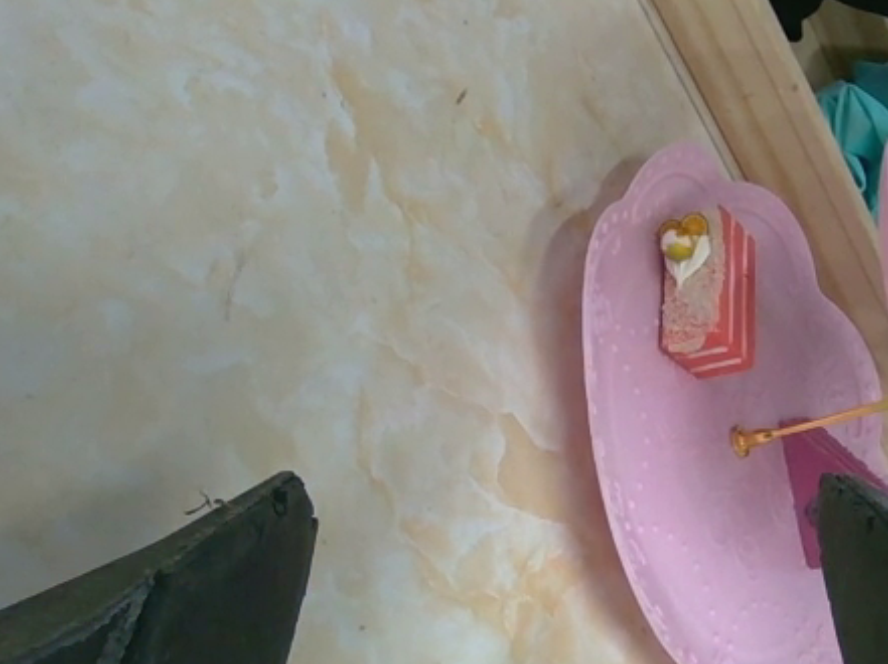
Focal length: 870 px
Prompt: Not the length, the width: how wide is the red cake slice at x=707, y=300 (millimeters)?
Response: About 36 millimetres.

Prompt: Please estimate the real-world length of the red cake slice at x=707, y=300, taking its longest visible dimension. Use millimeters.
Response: About 66 millimetres.

